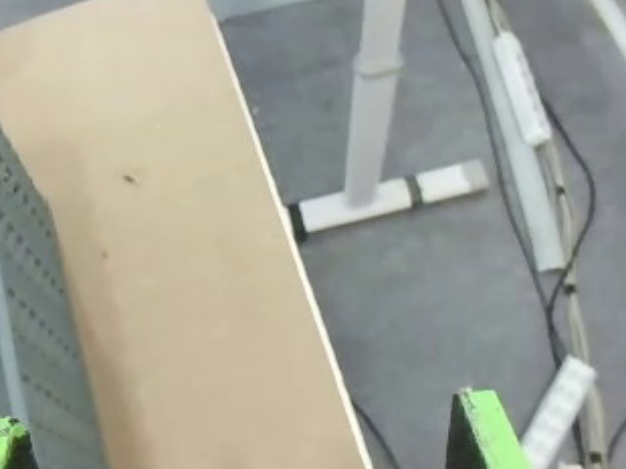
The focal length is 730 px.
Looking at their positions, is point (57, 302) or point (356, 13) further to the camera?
point (356, 13)

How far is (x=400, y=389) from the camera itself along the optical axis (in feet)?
4.075

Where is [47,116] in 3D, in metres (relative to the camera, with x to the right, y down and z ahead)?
(-0.155, -0.070, 0.411)

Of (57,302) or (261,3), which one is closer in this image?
(57,302)

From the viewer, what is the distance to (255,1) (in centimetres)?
156.4

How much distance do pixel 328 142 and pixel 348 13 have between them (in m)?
0.347

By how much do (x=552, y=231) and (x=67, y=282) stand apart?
3.784ft

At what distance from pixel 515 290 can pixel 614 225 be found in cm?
25.8

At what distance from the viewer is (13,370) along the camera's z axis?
21.9 cm

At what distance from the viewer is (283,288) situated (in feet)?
1.201

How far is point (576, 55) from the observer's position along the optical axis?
1541mm

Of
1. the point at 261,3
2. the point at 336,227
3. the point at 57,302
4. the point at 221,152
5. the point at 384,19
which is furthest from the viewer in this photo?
the point at 261,3

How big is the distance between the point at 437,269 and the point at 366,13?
1.925 feet

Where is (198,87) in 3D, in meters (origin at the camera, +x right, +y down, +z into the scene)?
(-0.065, -0.085, 0.416)

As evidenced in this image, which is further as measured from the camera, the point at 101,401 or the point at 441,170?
the point at 441,170

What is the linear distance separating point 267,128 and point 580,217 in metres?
0.639

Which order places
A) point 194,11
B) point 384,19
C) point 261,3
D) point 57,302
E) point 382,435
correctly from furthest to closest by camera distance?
point 261,3, point 382,435, point 384,19, point 194,11, point 57,302

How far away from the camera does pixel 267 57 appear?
1530 millimetres

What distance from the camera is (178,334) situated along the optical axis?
0.357m

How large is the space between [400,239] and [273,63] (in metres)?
0.469

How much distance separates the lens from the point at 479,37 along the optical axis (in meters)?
1.544

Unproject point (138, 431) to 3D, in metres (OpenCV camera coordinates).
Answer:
(-0.083, 0.094, 0.337)

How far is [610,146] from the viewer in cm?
144.3
